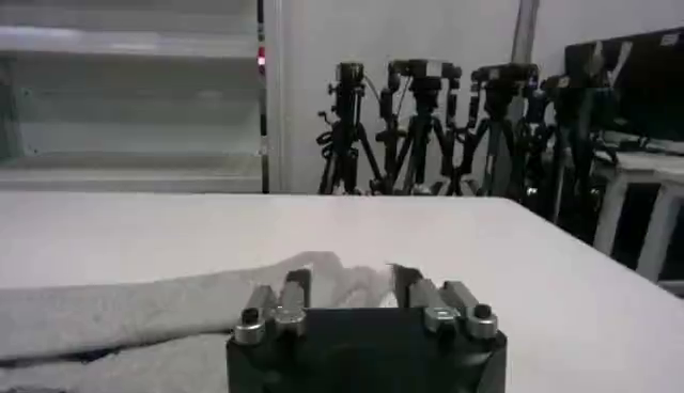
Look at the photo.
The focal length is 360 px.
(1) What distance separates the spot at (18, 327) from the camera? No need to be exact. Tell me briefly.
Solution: Approximately 266 mm.
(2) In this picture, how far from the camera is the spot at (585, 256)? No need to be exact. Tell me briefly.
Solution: Around 422 mm.
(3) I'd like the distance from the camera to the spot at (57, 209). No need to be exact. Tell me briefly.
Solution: Roughly 538 mm.
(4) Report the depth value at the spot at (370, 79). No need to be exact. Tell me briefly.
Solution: Maybe 1541 mm.
